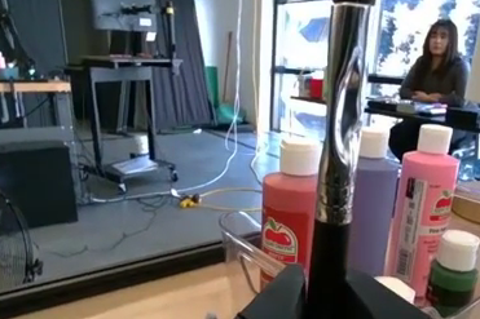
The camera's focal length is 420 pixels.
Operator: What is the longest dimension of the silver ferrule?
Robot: 0.043 metres
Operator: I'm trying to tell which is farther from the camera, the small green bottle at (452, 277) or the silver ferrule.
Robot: the small green bottle
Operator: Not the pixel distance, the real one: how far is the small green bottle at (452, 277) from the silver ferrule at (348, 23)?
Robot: 0.263 metres
